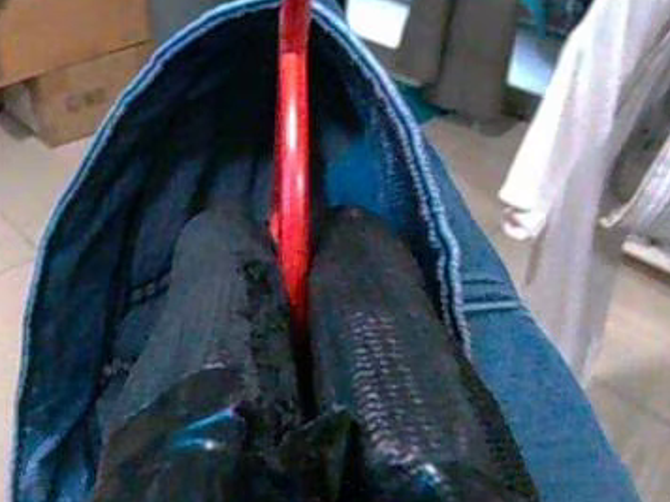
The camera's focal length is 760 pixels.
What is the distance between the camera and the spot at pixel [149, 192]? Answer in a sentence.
In camera coordinates, the spot at pixel [149, 192] has a depth of 6.2 inches.
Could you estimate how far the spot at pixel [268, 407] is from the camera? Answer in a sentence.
From the viewpoint of this photo, the spot at pixel [268, 407] is 2.4 inches away.
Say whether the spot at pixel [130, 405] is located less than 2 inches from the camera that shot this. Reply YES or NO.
NO.
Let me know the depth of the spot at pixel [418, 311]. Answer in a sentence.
The distance from the camera to the spot at pixel [418, 311] is 2.8 inches.
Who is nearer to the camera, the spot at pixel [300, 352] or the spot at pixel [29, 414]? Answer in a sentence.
Of the spot at pixel [300, 352] and the spot at pixel [29, 414], the lower depth value goes to the spot at pixel [300, 352].
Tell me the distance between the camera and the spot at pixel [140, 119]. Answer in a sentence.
The estimated depth of the spot at pixel [140, 119] from the camera is 5.7 inches.
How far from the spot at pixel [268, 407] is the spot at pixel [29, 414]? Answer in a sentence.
The 3D distance between the spot at pixel [29, 414] and the spot at pixel [268, 407] comes to 5.4 inches.
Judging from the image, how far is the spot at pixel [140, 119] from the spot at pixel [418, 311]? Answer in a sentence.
Between the spot at pixel [140, 119] and the spot at pixel [418, 311], the distance is 3.6 inches.
